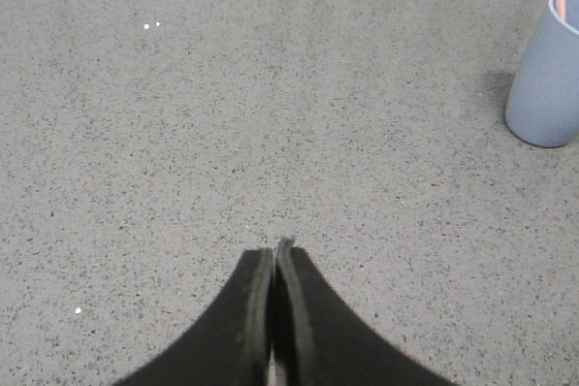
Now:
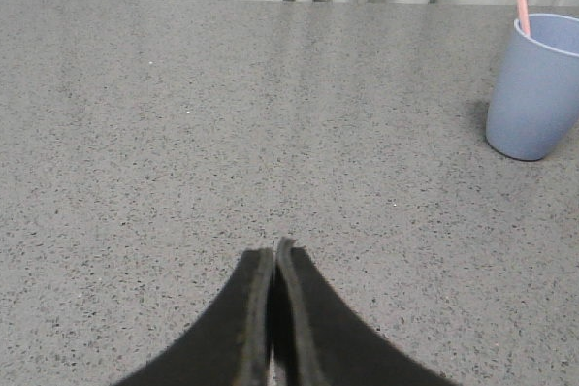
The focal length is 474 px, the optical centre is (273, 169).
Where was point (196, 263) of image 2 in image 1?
[195, 273]
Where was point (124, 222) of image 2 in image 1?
[122, 226]
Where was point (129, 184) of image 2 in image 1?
[126, 180]
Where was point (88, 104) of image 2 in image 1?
[81, 81]
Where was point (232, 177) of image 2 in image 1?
[233, 171]
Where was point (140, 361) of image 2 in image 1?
hidden
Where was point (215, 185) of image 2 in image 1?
[216, 181]
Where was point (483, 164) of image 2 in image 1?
[500, 152]
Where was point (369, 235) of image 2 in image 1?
[374, 239]
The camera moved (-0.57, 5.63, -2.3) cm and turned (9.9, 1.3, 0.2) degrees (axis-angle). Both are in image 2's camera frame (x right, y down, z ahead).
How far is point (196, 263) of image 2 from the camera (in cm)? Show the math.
Match in image 1: (195, 273)
Lens distortion: small
With the camera's turn undone = (195, 273) rotated by (-9.9, -1.3, -0.2) degrees = (180, 364)
Parallax in y = 364 - 263 = 101 px
Pixels from centre = 364 - 169 = 195 px
Depth = (focal length * move down - pixels from centre * move ahead) / parallax = (474 * 5.63 - 195 * (-2.3)) / 101 = (2668.62 - (-448.5)) / 101 = 3117.12 / 101 = 30.9 cm
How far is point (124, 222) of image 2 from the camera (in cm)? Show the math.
Match in image 1: (122, 226)
Lens distortion: small
With the camera's turn undone = (122, 226) rotated by (-9.9, -1.3, -0.2) degrees = (105, 313)
Parallax in y = 313 - 222 = 91 px
Pixels from centre = 313 - 169 = 144 px
Depth = (focal length * move down - pixels from centre * move ahead) / parallax = (474 * 5.63 - 144 * (-2.3)) / 91 = (2668.62 - (-331.2)) / 91 = 2999.82 / 91 = 33.0 cm
